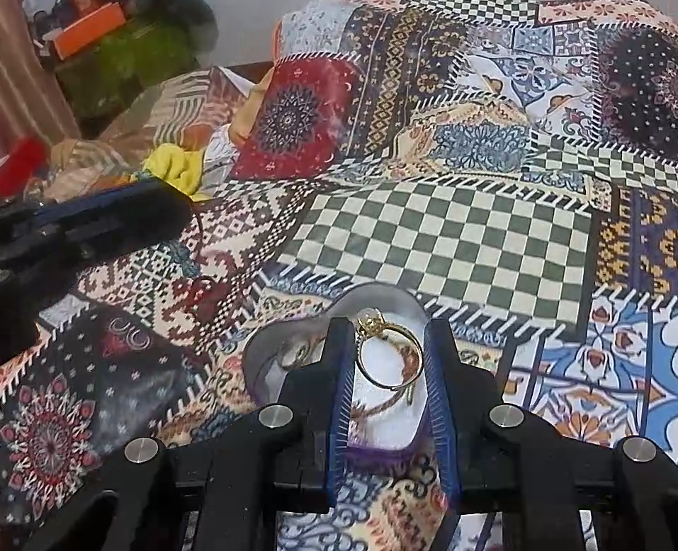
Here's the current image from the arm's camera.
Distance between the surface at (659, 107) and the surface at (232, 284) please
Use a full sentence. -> From the surface at (659, 107) to the surface at (232, 284) it is 55.7 centimetres.
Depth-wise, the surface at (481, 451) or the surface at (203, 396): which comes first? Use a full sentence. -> Between the surface at (203, 396) and the surface at (481, 451), the nearer to the camera turns out to be the surface at (481, 451).
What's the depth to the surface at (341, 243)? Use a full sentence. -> The estimated depth of the surface at (341, 243) from the camera is 30.5 centimetres.
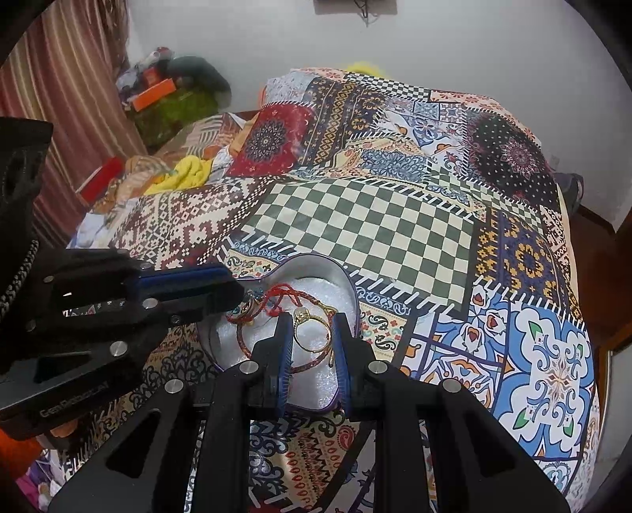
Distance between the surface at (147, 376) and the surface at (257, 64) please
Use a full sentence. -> From the surface at (147, 376) to the surface at (257, 64) it is 161.3 centimetres.
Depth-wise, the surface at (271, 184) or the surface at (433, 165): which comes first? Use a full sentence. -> Between the surface at (433, 165) and the surface at (271, 184), the nearer to the camera turns out to be the surface at (271, 184).
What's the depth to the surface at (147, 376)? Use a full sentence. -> The estimated depth of the surface at (147, 376) from the camera is 13.7 centimetres.
